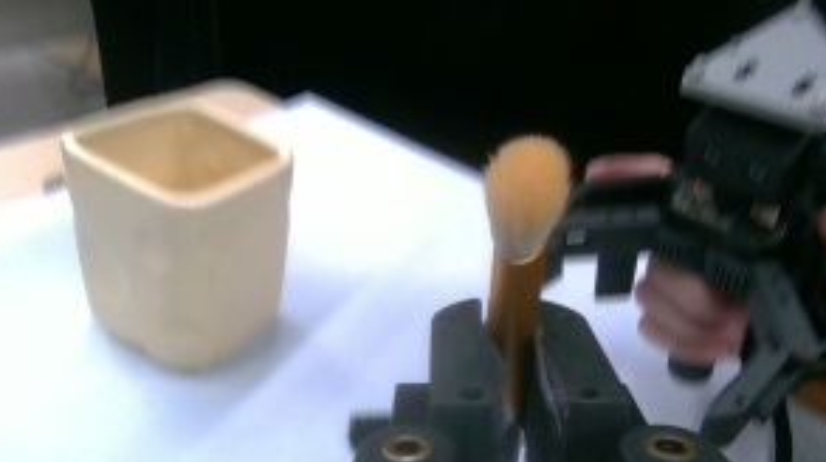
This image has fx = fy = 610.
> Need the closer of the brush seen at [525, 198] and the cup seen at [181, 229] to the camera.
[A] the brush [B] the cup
[A]
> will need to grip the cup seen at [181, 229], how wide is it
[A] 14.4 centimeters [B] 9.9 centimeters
[B]
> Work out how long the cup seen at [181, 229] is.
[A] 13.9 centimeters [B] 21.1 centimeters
[A]
